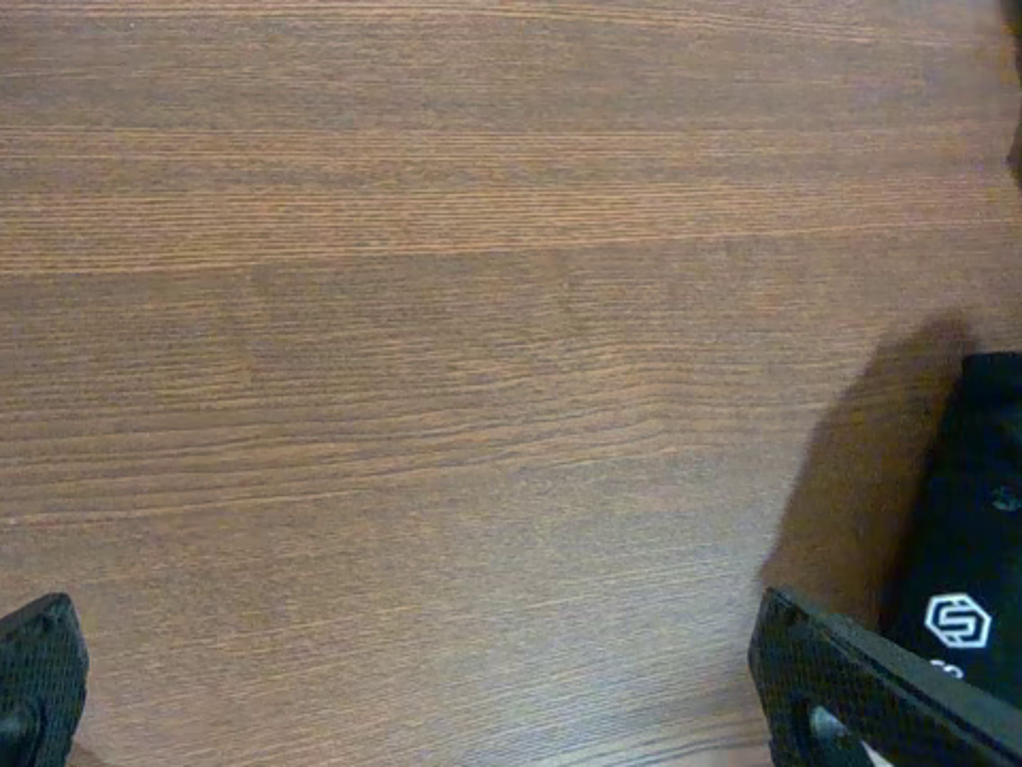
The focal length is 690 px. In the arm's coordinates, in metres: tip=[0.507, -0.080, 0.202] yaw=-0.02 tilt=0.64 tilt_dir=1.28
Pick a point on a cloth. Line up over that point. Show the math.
Cloth: pixel (997, 595)
Going straight down, the gripper lands at: (323, 538)
Error right in the picture ≈ 0.307 m
Error up in the picture ≈ -0.023 m
Picture right, in the arm's axes = (cos(yaw), sin(yaw)) = (cos(-0.02), sin(-0.02)) = (1.000, -0.020)
Picture up, in the arm's axes = (-sin(yaw), cos(yaw)) = (0.020, 1.000)
Move = error right × picture right + error up × picture up = 0.307 × (1.000, -0.020) + (-0.023) × (0.020, 1.000) = (0.307, -0.029) m
Target = tip + move = (0.507, -0.080) + (0.307, -0.029) = (0.814, -0.109) m
Length of the move = √(0.307² + (-0.029)²) = 0.308 m
Already lined up (within 0.02 m)? 0.308 ≥ 0.02, so no
